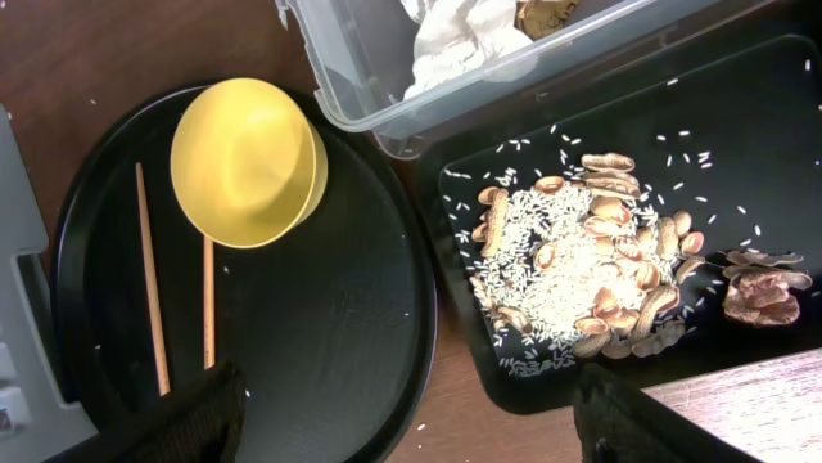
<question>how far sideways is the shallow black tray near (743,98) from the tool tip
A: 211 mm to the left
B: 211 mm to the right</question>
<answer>B: 211 mm to the right</answer>
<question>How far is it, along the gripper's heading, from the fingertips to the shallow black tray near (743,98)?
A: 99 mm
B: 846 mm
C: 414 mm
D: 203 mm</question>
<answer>D: 203 mm</answer>
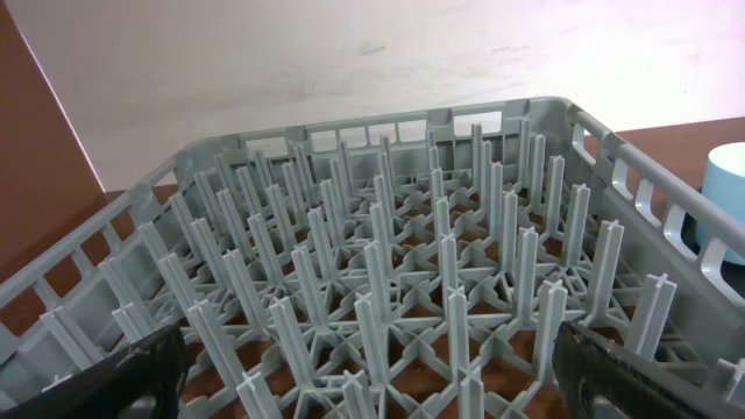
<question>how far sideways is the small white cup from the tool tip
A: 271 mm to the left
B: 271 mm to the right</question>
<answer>B: 271 mm to the right</answer>
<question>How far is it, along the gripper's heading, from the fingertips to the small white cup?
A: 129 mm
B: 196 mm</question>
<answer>B: 196 mm</answer>
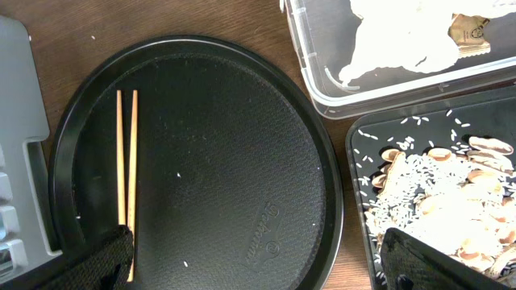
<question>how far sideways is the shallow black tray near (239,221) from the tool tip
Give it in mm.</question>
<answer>20 mm to the left</answer>
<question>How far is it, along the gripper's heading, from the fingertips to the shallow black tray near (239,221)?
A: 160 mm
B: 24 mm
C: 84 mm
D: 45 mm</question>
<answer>A: 160 mm</answer>
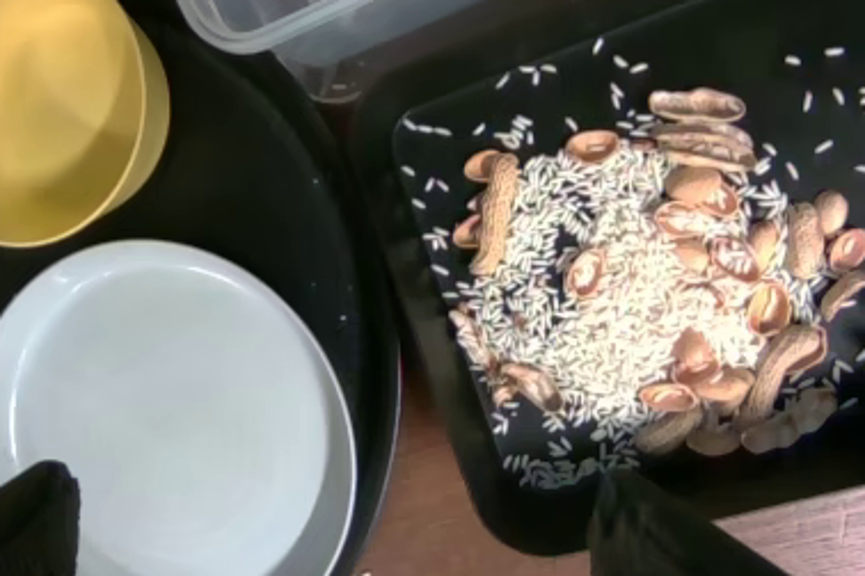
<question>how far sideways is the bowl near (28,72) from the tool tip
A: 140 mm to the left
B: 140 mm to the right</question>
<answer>A: 140 mm to the left</answer>
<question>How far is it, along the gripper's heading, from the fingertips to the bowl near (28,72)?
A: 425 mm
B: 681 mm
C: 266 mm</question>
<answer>C: 266 mm</answer>
